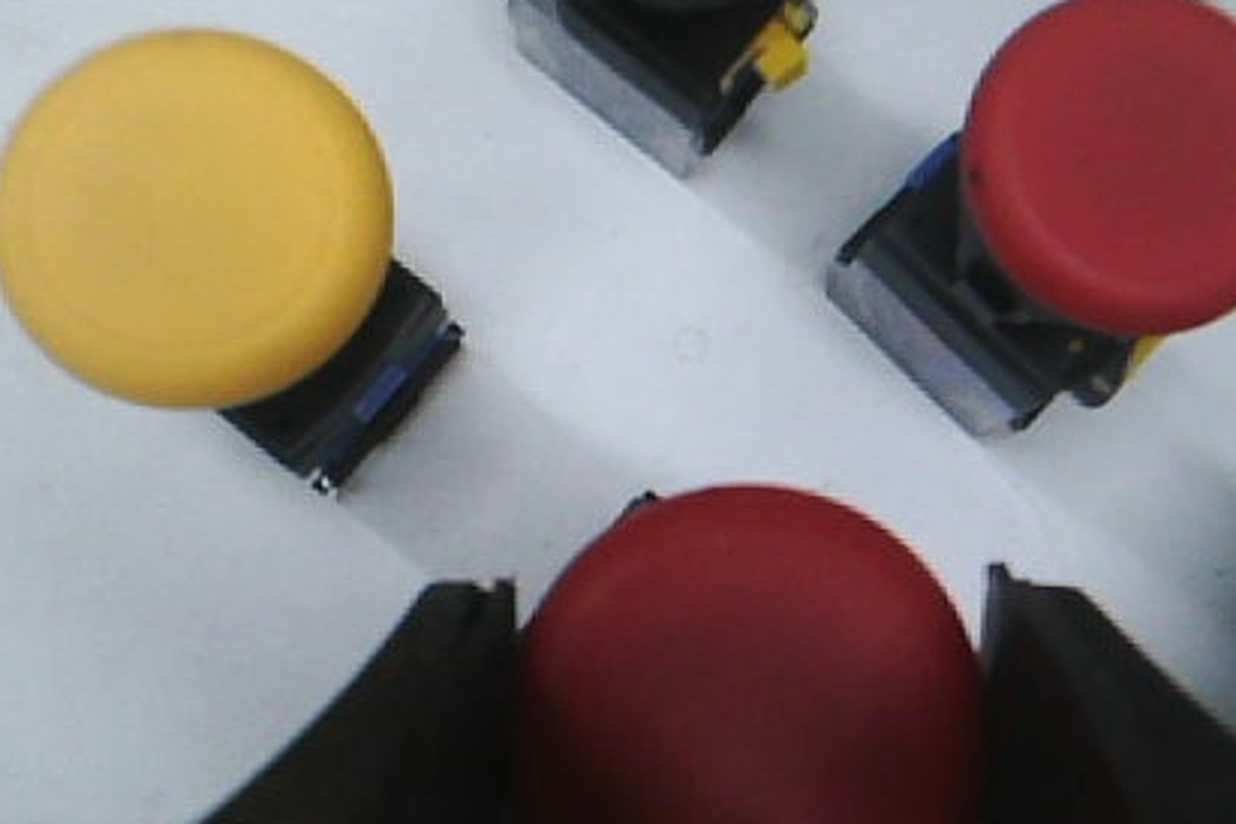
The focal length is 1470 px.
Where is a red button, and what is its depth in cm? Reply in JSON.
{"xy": [753, 690], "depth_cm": 11.8}
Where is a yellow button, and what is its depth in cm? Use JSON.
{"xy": [190, 187], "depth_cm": 14.5}
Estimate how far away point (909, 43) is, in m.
0.239
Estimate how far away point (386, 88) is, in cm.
22.8
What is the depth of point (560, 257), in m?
0.226
